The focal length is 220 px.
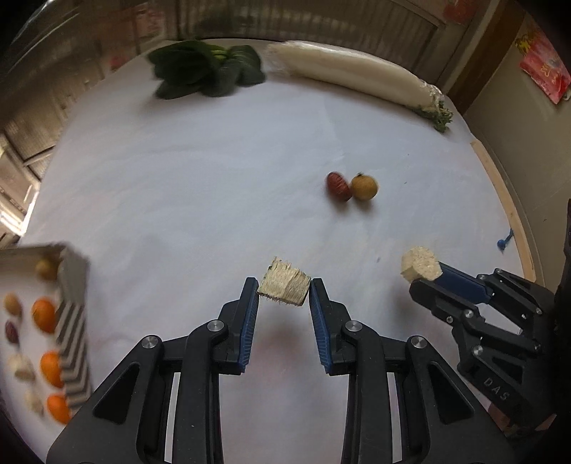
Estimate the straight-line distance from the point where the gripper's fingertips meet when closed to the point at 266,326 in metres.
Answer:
0.033

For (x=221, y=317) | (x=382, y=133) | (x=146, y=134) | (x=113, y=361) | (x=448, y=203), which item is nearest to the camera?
(x=221, y=317)

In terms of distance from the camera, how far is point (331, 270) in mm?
165

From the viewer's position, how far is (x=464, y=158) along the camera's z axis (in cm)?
27.7

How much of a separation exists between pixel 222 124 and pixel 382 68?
0.829ft

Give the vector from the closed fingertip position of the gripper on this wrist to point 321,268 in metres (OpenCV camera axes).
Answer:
(0.030, -0.008, 0.034)

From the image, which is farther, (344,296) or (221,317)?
(344,296)

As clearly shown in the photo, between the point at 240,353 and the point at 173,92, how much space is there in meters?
0.314

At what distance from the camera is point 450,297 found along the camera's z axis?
104 millimetres

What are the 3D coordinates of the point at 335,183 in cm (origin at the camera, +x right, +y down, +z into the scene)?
(4.5, -4.2, 18.1)

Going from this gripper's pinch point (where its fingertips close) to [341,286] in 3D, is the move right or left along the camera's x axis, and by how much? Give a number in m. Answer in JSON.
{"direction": "right", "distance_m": 0.045}

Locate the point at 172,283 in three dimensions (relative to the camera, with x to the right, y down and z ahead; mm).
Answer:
(-81, 36, 143)

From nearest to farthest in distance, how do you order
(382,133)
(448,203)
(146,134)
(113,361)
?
(113,361) → (146,134) → (448,203) → (382,133)

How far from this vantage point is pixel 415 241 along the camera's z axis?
188 mm

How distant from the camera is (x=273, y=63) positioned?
254 millimetres

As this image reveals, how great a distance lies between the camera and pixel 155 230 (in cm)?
15.7

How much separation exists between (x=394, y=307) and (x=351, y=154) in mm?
160

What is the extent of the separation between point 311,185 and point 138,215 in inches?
6.15

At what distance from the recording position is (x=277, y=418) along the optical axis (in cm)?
11.4

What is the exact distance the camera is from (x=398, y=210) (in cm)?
19.9

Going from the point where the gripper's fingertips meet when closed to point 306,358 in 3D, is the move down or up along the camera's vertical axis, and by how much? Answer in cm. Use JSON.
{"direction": "down", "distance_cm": 5.3}

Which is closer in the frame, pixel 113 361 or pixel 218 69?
pixel 113 361

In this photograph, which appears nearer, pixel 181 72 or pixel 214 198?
pixel 214 198

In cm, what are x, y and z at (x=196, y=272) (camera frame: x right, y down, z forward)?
(-6.3, 2.9, 14.9)

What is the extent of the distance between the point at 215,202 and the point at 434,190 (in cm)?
24.9

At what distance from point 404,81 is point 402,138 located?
11.3 centimetres

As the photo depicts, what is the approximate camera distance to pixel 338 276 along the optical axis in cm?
16.4
